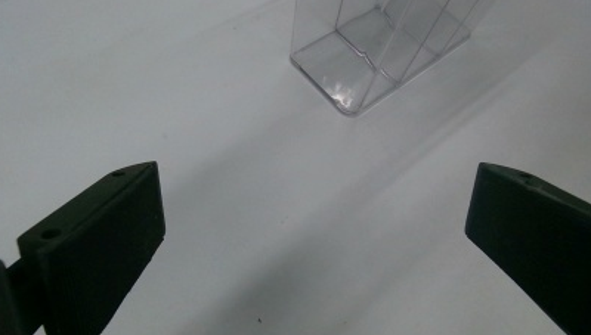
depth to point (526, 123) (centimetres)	20.2
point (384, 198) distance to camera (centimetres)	17.2
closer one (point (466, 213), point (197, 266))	point (197, 266)
